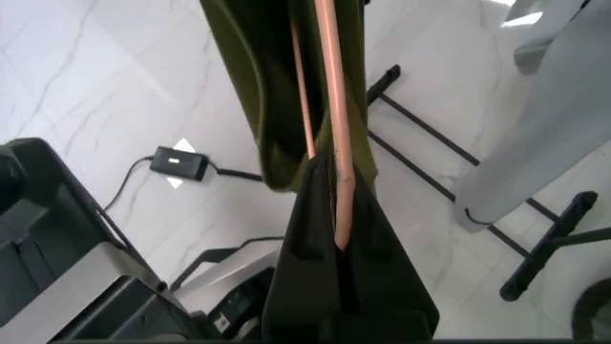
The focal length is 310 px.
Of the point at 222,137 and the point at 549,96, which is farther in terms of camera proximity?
the point at 222,137

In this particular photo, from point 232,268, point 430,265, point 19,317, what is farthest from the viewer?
point 430,265

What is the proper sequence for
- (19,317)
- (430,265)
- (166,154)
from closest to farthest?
(19,317) → (430,265) → (166,154)

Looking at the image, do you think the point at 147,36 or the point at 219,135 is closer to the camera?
the point at 219,135

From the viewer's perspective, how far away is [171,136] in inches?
48.86

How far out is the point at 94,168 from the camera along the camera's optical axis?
49.39 inches

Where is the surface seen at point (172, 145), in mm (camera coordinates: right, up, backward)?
(-529, 103, -1227)

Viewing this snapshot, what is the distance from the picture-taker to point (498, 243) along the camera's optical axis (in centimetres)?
91.5

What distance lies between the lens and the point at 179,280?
838 mm

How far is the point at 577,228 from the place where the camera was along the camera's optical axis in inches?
34.46

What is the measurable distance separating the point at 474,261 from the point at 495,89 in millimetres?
604

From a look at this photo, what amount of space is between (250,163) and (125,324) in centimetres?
83.1

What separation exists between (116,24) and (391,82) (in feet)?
4.482

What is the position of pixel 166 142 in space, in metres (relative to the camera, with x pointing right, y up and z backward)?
(-0.556, 0.115, -1.235)

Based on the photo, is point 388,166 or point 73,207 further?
point 388,166

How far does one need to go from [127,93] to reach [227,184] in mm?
677

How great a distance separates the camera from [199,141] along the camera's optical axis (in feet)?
3.975

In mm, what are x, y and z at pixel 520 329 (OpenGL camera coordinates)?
(593, -434, -835)

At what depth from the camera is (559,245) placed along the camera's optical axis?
0.812 m

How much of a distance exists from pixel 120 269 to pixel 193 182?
0.856 metres

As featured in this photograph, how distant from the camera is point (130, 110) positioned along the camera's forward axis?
131.8cm

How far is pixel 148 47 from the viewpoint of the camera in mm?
1421

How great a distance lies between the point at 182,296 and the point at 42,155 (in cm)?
51.3
